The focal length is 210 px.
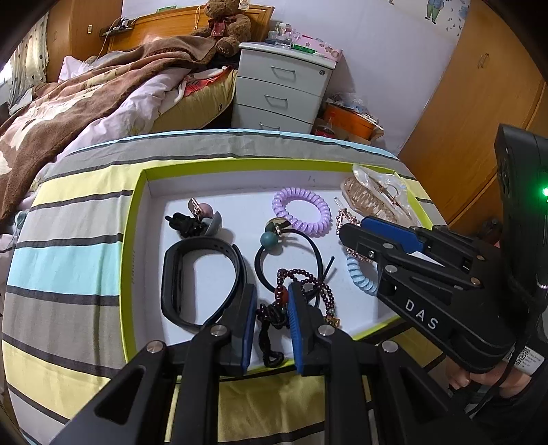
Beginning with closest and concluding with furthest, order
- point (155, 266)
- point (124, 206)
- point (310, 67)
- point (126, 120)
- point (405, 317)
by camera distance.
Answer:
point (405, 317)
point (155, 266)
point (124, 206)
point (126, 120)
point (310, 67)

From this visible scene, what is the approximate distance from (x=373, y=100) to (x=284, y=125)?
664 millimetres

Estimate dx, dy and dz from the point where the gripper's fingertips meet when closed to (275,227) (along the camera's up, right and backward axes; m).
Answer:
(0.041, 0.004, -0.026)

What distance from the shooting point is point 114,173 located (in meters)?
0.17

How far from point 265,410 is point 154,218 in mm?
162

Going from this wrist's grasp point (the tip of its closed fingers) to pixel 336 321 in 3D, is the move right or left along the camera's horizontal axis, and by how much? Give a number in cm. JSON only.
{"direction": "right", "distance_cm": 4.6}

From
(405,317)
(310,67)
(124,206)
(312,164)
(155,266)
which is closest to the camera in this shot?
(405,317)

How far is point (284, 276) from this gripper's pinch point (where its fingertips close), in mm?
16

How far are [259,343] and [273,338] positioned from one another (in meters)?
0.01

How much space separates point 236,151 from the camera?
0.22 meters

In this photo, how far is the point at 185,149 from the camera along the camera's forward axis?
0.21m

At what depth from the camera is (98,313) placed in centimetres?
10.3

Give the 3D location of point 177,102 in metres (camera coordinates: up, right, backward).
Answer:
(0.442, -0.311, -0.547)

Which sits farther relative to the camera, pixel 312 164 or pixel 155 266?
pixel 312 164

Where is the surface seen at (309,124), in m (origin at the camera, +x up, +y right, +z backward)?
(0.496, 0.170, -0.837)

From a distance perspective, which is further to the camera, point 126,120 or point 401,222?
point 126,120

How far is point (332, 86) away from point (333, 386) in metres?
1.38

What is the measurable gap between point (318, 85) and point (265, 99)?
0.24 meters

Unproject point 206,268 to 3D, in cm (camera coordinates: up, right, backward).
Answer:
(-2.3, -4.5, -14.0)

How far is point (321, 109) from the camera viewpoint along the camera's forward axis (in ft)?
3.20

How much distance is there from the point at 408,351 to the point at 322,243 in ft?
0.41

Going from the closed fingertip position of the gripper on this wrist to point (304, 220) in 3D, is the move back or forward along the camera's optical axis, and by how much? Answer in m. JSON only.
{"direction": "forward", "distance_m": 0.054}

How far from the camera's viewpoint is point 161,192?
16.3cm

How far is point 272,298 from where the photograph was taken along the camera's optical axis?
0.14 metres

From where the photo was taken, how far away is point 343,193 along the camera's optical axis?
217 mm

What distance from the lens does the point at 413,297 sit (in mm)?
74

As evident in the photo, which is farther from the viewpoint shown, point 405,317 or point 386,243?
point 386,243
